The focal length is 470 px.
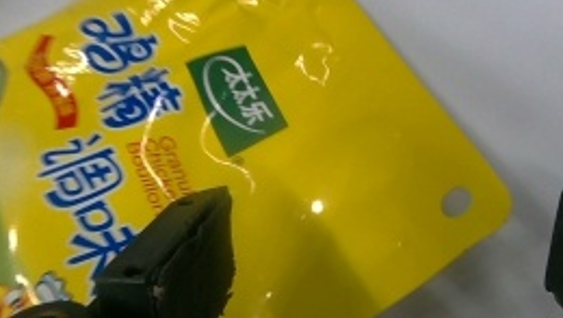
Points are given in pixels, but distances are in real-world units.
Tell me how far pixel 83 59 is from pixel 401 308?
4.69 inches

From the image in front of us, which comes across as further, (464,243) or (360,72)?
(360,72)

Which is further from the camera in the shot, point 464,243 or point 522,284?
point 522,284

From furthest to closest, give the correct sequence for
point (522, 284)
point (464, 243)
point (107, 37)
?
point (107, 37) → point (522, 284) → point (464, 243)

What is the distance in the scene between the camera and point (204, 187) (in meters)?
0.130

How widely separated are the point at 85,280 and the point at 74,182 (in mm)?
27

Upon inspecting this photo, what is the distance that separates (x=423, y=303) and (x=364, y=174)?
0.122 feet

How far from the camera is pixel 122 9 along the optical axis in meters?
0.162

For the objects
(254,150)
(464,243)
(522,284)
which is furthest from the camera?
(254,150)

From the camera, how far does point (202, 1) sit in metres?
0.156

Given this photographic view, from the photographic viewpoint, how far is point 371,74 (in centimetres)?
12.7

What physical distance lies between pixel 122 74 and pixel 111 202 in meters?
0.042

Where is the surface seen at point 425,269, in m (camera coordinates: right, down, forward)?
(0.029, 0.022, 0.091)

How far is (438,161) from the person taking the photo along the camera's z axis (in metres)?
0.102

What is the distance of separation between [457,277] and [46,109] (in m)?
0.124

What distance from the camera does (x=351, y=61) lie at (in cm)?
13.3

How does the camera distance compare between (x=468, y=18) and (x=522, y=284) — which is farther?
(x=468, y=18)

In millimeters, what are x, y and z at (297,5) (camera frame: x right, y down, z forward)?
(6, -47, 149)

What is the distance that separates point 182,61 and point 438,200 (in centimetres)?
8.8

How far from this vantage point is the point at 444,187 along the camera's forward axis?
9.7 cm

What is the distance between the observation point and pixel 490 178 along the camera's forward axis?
0.092 meters

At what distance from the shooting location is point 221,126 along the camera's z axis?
5.38 inches

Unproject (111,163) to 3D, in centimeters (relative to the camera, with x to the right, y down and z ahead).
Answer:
(-4.5, 0.2, 13.3)
